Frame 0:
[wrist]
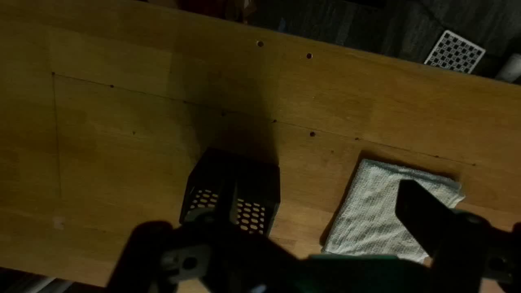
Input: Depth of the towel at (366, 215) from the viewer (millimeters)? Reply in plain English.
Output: It's 569 mm away.
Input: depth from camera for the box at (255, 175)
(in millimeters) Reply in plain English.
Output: The camera is 487 mm from the box at (255, 175).
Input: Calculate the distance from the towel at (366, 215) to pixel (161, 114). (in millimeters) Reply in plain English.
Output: Around 423 mm, point to point.
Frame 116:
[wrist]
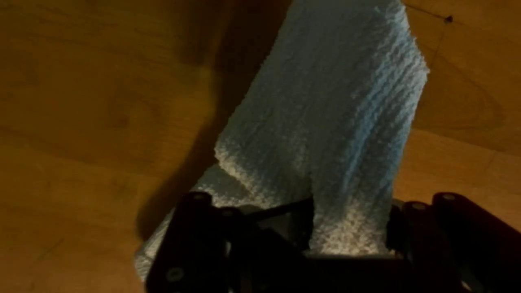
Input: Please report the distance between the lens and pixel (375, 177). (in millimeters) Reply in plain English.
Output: I'd say 119 mm.
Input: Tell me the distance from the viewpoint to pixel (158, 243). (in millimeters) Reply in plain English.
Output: Its depth is about 196 mm.
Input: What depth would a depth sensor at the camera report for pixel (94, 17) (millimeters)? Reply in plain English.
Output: Depth: 170 mm.
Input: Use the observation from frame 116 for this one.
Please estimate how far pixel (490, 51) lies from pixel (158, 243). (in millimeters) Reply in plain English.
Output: Somewhere around 259 mm.
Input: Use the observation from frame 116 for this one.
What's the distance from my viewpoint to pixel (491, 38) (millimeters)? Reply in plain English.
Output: Estimated at 204 mm.
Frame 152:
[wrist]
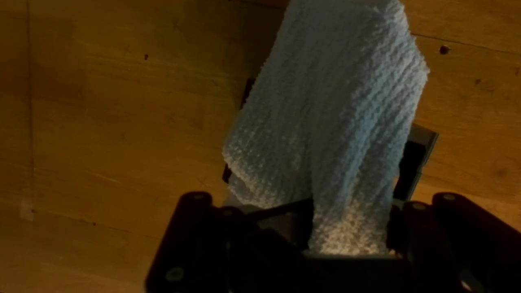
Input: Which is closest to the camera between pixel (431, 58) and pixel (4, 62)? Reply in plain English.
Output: The nearer one is pixel (431, 58).
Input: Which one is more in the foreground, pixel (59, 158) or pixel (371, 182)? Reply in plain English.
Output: Pixel (371, 182) is in front.
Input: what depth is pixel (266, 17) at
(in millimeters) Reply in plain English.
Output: Roughly 314 mm.
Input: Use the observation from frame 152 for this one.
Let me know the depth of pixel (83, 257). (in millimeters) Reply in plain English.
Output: It's 422 mm away.
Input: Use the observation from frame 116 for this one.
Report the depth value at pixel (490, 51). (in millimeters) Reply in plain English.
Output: The depth is 206 mm.
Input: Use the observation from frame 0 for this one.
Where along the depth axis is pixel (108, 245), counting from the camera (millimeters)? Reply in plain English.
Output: About 638 mm from the camera.
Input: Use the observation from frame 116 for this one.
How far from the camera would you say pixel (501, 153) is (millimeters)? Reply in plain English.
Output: It's roughly 225 mm from the lens.
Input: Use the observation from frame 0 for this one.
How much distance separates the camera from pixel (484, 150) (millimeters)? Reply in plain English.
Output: The camera is 513 mm from pixel (484, 150).
